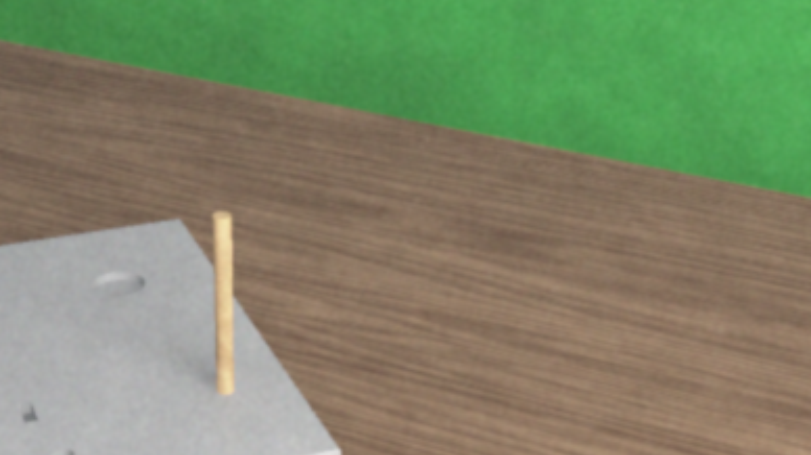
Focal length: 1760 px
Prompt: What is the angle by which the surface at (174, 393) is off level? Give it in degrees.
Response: 0°

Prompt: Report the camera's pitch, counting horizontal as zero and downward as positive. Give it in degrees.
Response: 26°

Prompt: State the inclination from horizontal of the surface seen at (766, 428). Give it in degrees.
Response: 0°

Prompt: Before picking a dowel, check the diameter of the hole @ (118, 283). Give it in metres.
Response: 0.020 meters

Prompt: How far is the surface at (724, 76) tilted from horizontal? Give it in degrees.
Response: 90°

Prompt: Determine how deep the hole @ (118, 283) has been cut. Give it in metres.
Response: 0.004 meters

